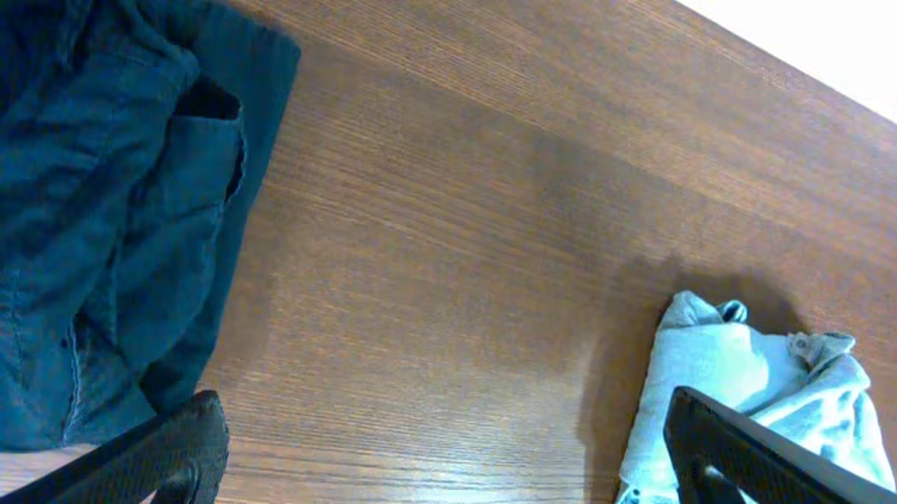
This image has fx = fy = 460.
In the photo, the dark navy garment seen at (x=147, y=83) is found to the left of the gripper.
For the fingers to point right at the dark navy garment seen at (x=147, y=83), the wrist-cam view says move up.
